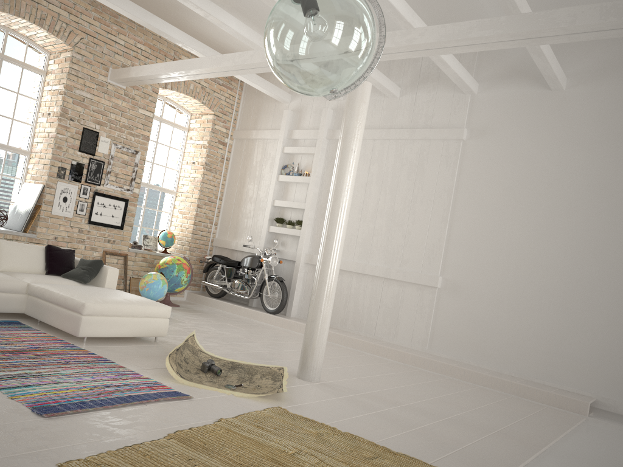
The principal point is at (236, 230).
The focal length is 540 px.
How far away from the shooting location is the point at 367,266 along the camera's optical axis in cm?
876

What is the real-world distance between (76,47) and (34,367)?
571 centimetres

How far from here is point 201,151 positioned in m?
10.7

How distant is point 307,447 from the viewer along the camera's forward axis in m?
3.49

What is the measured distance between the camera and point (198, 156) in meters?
10.8

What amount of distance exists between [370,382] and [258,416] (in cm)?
243

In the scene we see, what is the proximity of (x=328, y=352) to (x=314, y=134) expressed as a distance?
4139mm

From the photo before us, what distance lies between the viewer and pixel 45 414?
3210 millimetres

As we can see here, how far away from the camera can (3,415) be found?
311 centimetres

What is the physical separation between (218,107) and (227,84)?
515 mm

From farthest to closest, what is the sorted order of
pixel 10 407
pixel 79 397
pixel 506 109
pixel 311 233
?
pixel 311 233 → pixel 506 109 → pixel 79 397 → pixel 10 407

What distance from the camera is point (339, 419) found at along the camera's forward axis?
4292 mm

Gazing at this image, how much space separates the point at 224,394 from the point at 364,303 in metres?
4.90

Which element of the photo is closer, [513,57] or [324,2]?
[324,2]

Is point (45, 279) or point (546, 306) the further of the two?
point (546, 306)

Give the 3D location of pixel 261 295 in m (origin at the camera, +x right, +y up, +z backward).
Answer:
(0.45, -1.15, -9.62)

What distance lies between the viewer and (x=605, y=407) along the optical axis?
653 cm

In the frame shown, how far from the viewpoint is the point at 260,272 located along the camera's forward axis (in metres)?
9.66

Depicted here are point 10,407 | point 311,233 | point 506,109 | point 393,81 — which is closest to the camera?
point 10,407

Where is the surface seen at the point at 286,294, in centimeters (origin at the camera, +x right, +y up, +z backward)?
(84, -108, -916)

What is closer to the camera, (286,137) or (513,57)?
(513,57)

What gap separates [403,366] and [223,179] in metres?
5.31

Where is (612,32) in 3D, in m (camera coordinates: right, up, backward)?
(3.10, 1.63, -4.47)
